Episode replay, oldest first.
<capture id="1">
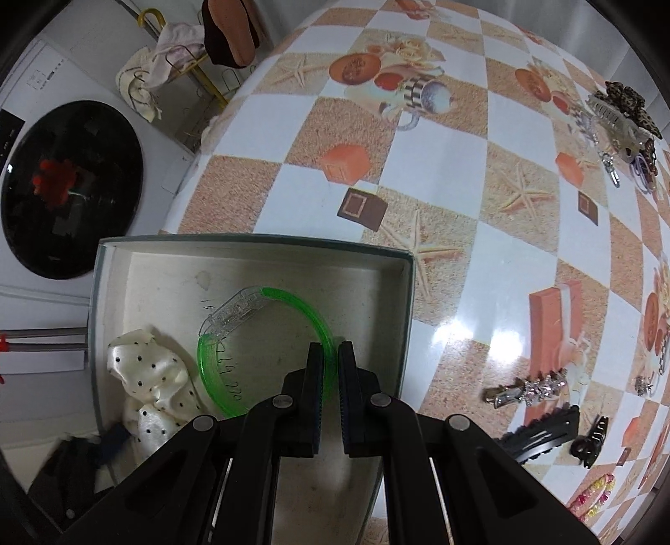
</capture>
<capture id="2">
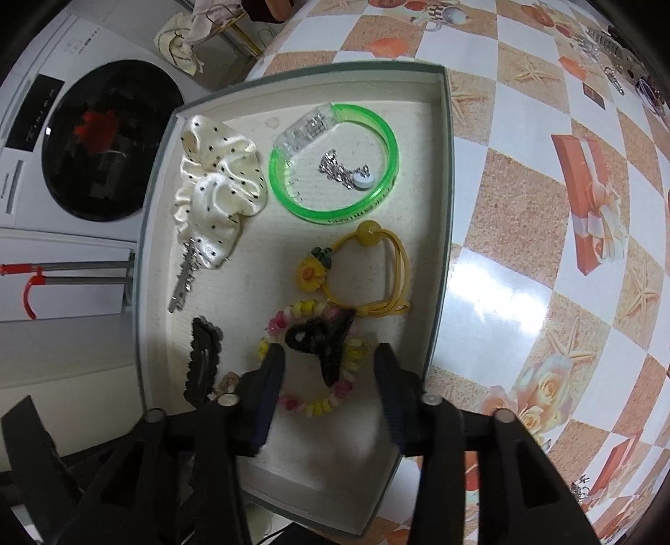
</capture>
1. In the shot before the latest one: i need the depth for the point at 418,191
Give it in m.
Maybe 0.135 m.
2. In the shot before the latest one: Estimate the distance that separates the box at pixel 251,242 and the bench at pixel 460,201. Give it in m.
0.117 m
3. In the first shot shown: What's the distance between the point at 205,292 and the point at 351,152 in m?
Approximately 0.124 m.
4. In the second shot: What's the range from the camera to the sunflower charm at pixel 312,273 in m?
It's 0.140 m away.
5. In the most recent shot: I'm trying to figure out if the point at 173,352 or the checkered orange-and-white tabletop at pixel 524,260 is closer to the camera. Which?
It's the checkered orange-and-white tabletop at pixel 524,260.
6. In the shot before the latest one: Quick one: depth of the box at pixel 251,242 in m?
It's roughly 0.113 m from the lens.
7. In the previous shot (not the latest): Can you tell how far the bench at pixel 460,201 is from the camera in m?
The bench at pixel 460,201 sits about 0.129 m away.
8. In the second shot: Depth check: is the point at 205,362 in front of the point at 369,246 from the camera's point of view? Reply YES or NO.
NO
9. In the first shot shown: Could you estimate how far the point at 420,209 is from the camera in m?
Somewhere near 0.133 m.
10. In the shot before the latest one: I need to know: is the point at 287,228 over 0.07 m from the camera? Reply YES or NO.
YES
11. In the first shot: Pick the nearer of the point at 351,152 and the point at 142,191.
Should be the point at 351,152.
